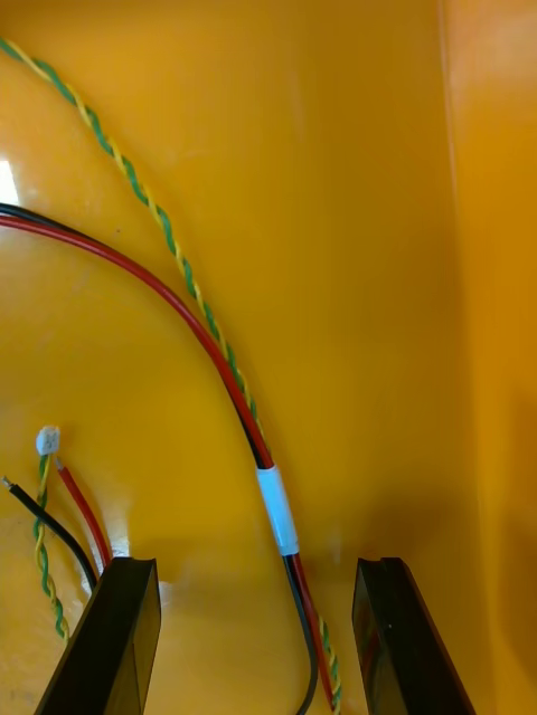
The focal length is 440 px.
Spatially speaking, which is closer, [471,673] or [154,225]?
[154,225]

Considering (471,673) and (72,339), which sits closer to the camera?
(72,339)

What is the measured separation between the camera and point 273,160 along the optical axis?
8.1 cm

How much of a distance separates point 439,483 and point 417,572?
26 mm

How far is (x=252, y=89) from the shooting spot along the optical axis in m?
0.078

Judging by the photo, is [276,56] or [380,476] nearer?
[276,56]

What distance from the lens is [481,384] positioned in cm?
9.3

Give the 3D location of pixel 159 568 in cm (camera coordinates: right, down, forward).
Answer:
(-2.4, 5.2, 10.7)

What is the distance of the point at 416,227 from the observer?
0.085 m

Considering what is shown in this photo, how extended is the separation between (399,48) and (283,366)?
62 mm

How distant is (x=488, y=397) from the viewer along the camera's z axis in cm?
9.2

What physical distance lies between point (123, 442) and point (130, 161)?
2.27 inches

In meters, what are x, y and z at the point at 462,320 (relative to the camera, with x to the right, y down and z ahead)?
(0.042, -0.008, 0.090)

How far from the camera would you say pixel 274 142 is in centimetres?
8.0

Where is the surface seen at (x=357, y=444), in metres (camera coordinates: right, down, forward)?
(0.022, 0.019, 0.098)

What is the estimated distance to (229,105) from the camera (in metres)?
0.078

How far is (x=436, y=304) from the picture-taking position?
0.294 ft

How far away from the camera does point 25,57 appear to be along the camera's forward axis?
7.5cm

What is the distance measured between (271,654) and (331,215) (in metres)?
0.111

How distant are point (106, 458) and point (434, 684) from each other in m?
0.075

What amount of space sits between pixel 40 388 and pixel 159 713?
0.099m
